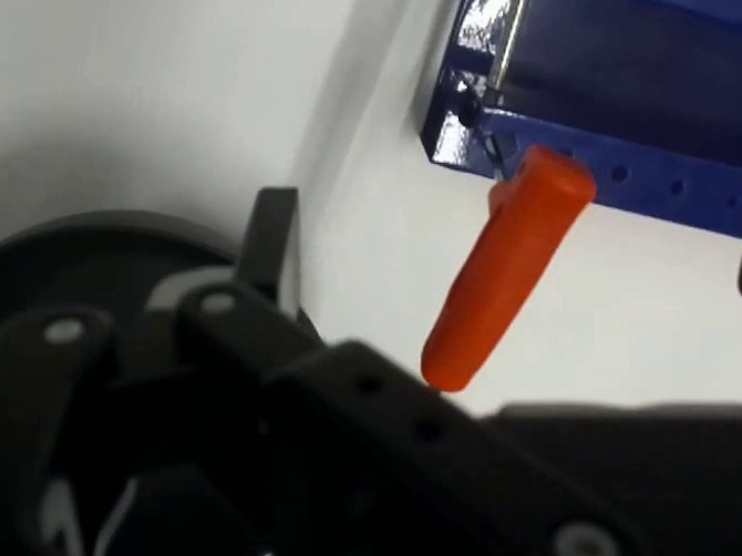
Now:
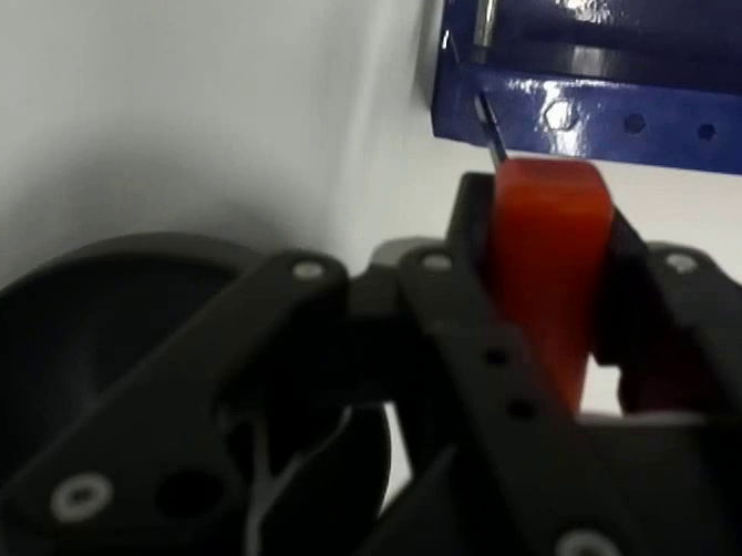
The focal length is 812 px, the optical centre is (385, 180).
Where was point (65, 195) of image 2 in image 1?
[52, 170]
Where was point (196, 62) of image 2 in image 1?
[208, 61]
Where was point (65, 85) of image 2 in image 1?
[73, 63]
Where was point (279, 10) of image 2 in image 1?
[297, 25]
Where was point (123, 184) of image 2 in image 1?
[113, 167]
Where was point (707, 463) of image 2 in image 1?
on the gripper
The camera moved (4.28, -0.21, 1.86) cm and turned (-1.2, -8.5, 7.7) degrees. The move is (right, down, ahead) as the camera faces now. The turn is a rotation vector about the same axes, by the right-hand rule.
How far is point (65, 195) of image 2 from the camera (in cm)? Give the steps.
Match in image 1: (52, 170)
Lens distortion: small
Without the rotation = (52, 170) rotated by (1.2, 8.5, -7.7) degrees = (186, 189)
Shift in x = 186 - 65 = 121 px
Pixels from centre = 186 - 385 = -199 px
Depth = (focal length * move right - pixels from centre * move ahead) / shift = (812 * 4.28 - (-199) * 1.86) / 121 = (3475.36 - (-370.14)) / 121 = 3845.5 / 121 = 31.8 cm
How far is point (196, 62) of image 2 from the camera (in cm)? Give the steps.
Match in image 1: (208, 61)
Lens distortion: small
Without the rotation = (208, 61) rotated by (1.2, 8.5, -7.7) degrees = (315, 63)
Shift in x = 315 - 196 = 119 px
Pixels from centre = 315 - 385 = -70 px
Depth = (focal length * move right - pixels from centre * move ahead) / shift = (812 * 4.28 - (-70) * 1.86) / 119 = (3475.36 - (-130.2)) / 119 = 3605.56 / 119 = 30.3 cm
